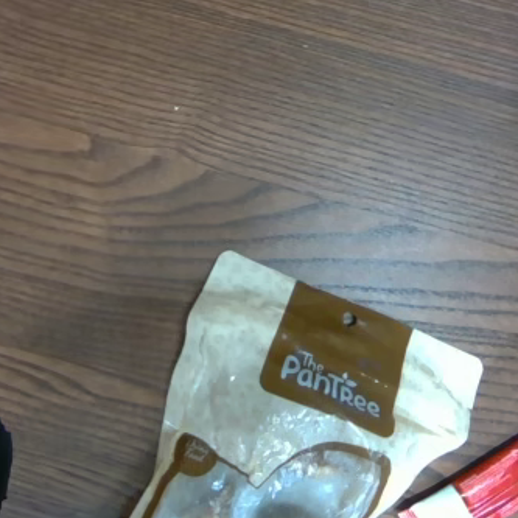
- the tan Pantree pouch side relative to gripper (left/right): Right.
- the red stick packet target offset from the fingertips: 120 millimetres right, 151 millimetres down, 117 millimetres forward.
